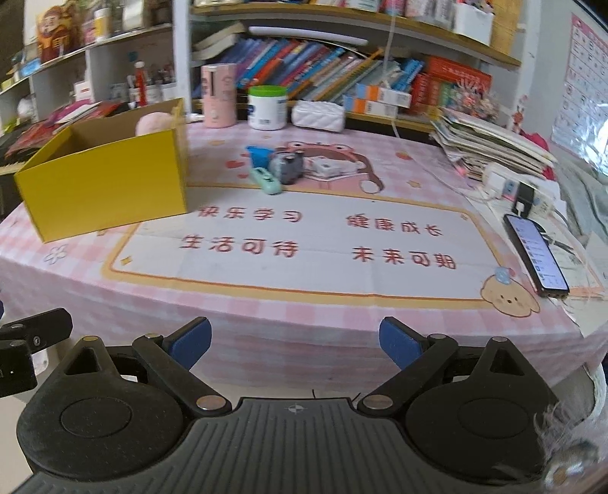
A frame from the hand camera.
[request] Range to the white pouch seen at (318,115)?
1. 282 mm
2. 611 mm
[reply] 2. 611 mm
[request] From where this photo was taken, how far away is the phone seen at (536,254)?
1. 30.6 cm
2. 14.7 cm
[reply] 1. 30.6 cm
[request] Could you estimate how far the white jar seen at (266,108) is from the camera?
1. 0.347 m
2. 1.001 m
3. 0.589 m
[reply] 3. 0.589 m
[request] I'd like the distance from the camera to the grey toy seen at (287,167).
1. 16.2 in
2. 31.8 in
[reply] 1. 16.2 in
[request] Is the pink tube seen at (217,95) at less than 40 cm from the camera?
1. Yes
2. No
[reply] 2. No
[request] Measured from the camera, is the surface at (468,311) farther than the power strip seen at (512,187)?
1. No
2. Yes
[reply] 1. No
